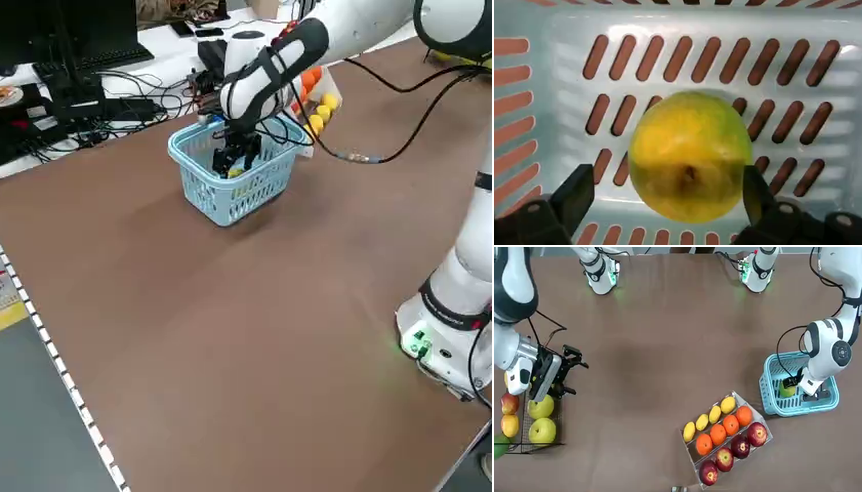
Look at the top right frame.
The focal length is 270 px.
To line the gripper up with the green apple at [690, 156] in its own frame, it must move 0.01 m up.
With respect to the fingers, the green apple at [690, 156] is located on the right.
